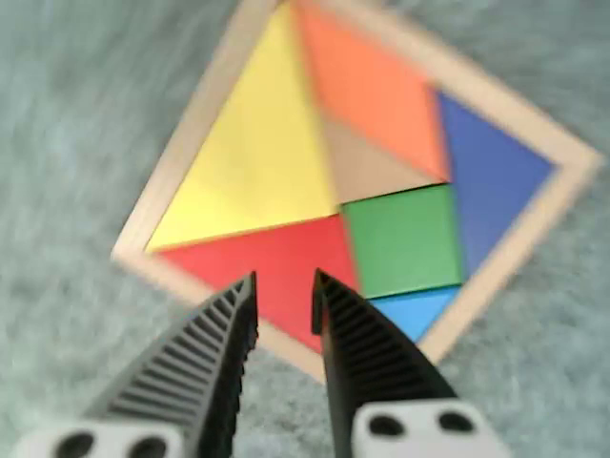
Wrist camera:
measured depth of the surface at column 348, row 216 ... 140 mm
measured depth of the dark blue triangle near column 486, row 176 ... 136 mm
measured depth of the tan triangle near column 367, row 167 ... 135 mm
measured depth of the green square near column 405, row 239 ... 141 mm
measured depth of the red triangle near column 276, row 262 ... 148 mm
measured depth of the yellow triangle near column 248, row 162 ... 137 mm
